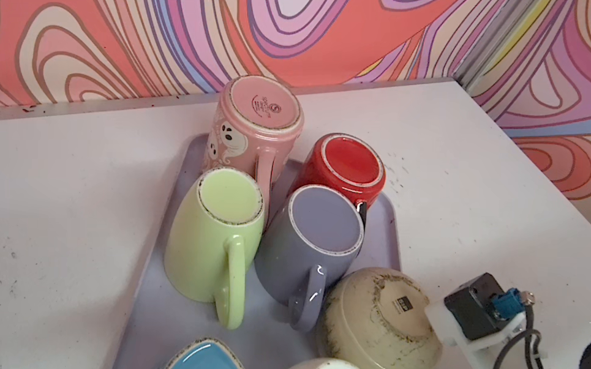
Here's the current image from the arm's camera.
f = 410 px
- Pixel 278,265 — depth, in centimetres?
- Approximately 38.2 centimetres.
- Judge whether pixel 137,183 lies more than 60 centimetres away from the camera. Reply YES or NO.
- NO.
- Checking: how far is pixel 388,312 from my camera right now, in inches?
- Approximately 13.3 inches.
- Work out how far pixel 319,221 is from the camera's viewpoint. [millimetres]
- Approximately 376 millimetres.
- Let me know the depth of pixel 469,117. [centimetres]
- Approximately 77.0 centimetres.
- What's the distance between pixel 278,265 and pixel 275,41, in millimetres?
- Approximately 338 millimetres.
